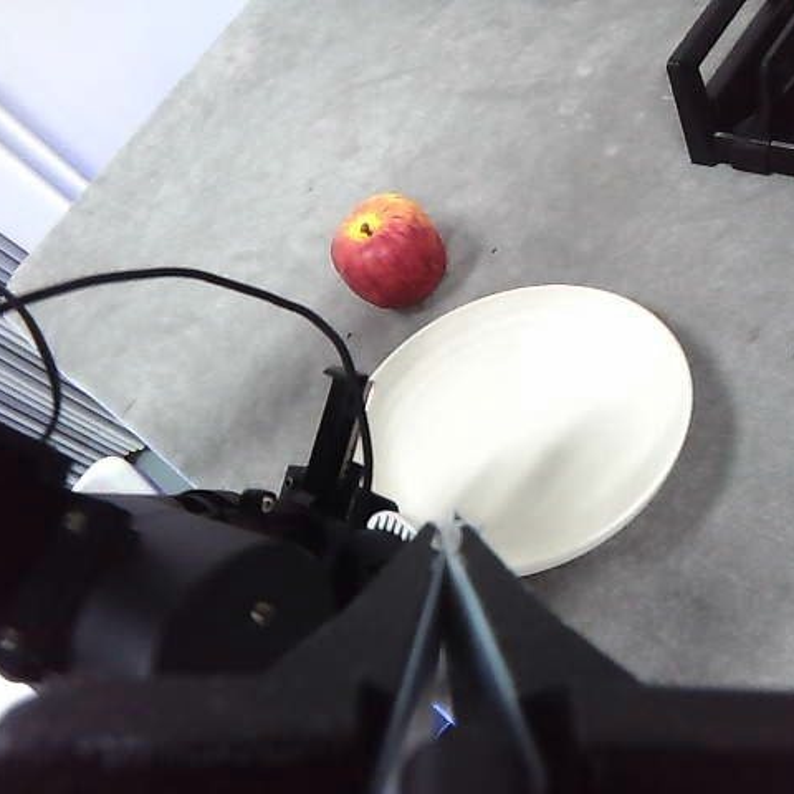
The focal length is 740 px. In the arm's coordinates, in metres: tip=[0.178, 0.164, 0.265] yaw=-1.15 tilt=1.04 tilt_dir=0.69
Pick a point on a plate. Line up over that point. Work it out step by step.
Plate: pixel (550, 414)
Spot straight below the gripper: (688, 762)
Gap right in the image ≈ -0.047 m
Gap up in the image ≈ 0.186 m
Image right, in the arm's axes = (cos(yaw), sin(yaw)) = (cos(-1.15), sin(-1.15)) = (0.408, -0.913)
Image up, in the arm's axes = (-sin(yaw), cos(yaw)) = (0.913, 0.408)
Move = gap right × image right + gap up × image up = -0.047 × (0.408, -0.913) + 0.186 × (0.913, 0.408) = (0.151, 0.119) m
New position = tip + move = (0.178, 0.164) + (0.151, 0.119) = (0.329, 0.283) m
Length of the move = √(0.151² + 0.119²) = 0.192 m
Lined up already (within 0.02 m)? 0.192 ≥ 0.02, so no
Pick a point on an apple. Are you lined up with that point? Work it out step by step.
Apple: pixel (389, 252)
Spot straight below the gripper: (688, 762)
Gap right in the image ≈ -0.129 m
Gap up in the image ≈ 0.297 m
Image right, in the arm's axes = (cos(yaw), sin(yaw)) = (cos(-1.15), sin(-1.15)) = (0.408, -0.913)
Image up, in the arm's axes = (-sin(yaw), cos(yaw)) = (0.913, 0.408)
Move = gap right × image right + gap up × image up = -0.129 × (0.408, -0.913) + 0.297 × (0.913, 0.408) = (0.219, 0.239) m
New position = tip + move = (0.178, 0.164) + (0.219, 0.239) = (0.397, 0.403) m
Length of the move = √(0.219² + 0.239²) = 0.324 m
Lined up (within 0.02 m)? 0.324 ≥ 0.02, so no
